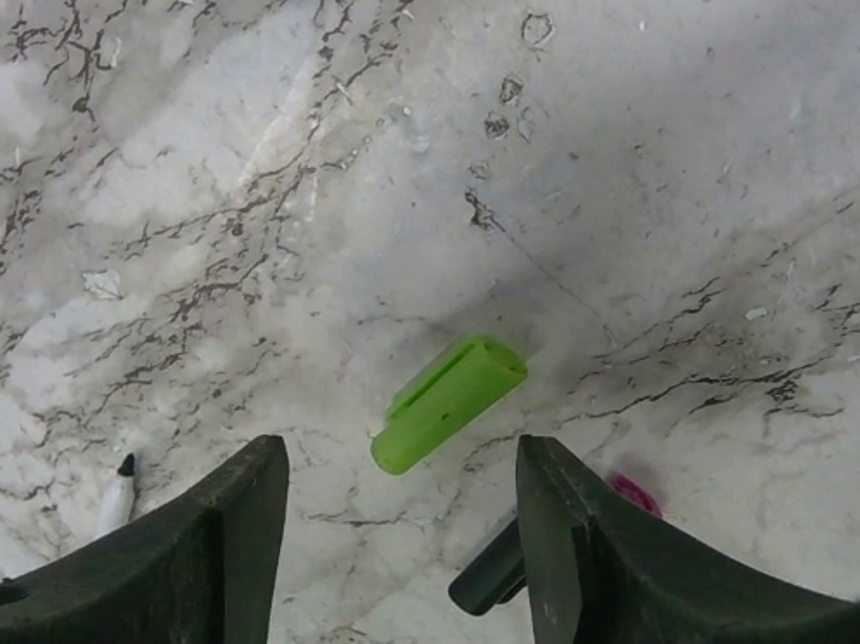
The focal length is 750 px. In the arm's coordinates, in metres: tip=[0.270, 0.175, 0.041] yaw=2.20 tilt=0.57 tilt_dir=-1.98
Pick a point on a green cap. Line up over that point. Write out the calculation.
Green cap: at (476, 371)
Going straight down, the gripper lands at: (431, 413)
Gap right in the image ≈ 0.010 m
Gap up in the image ≈ 0.012 m
Image right, in the arm's axes = (cos(yaw), sin(yaw)) = (cos(2.20), sin(2.20)) = (-0.589, 0.808)
Image up, in the arm's axes = (-sin(yaw), cos(yaw)) = (-0.808, -0.589)
Move = gap right × image right + gap up × image up = 0.010 × (-0.589, 0.808) + 0.012 × (-0.808, -0.589) = (-0.016, 0.001) m
New position = tip + move = (0.270, 0.175) + (-0.016, 0.001) = (0.254, 0.176) m
Length of the move = √((-0.016)² + 0.001²) = 0.016 m
Already lined up (within 0.02 m)? 0.016 < 0.02, so yes
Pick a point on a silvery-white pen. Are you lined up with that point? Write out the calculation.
Silvery-white pen: at (118, 497)
Going straight down, the gripper lands at: (431, 413)
Gap right in the image ≈ -0.092 m
Gap up in the image ≈ -0.040 m
Image right, in the arm's axes = (cos(yaw), sin(yaw)) = (cos(2.20), sin(2.20)) = (-0.589, 0.808)
Image up, in the arm's axes = (-sin(yaw), cos(yaw)) = (-0.808, -0.589)
Move = gap right × image right + gap up × image up = -0.092 × (-0.589, 0.808) + (-0.040) × (-0.808, -0.589) = (0.087, -0.051) m
New position = tip + move = (0.270, 0.175) + (0.087, -0.051) = (0.357, 0.124) m
Length of the move = √(0.087² + (-0.051)²) = 0.101 m
Lined up (within 0.02 m)? 0.101 ≥ 0.02, so no
